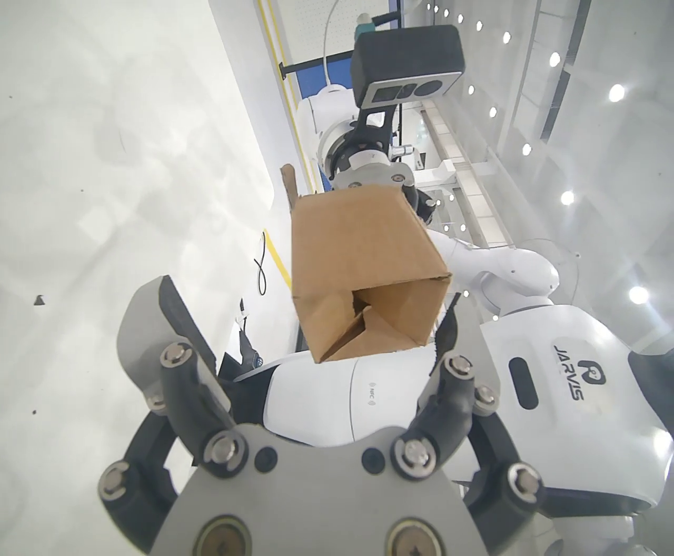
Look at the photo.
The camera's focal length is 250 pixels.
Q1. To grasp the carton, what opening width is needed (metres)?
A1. Maybe 0.08 m.

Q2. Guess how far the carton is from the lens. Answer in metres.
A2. Estimated at 0.13 m.

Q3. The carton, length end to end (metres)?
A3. I'd say 0.12 m.

